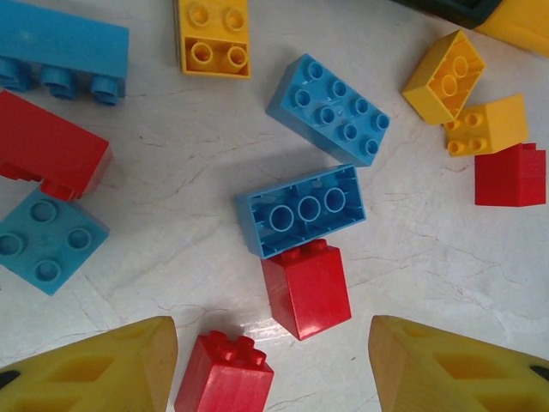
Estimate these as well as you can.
Is the red block near column 45, row 148 nearer the camera than the blue brick near column 286, row 215, or is it the reverse?
The red block

Guess the length of the blue lego near column 313, row 103.
Around 6.3 cm

Before I do anything, I need to know how wide the blue lego near column 313, row 103 is.
Around 3.5 cm

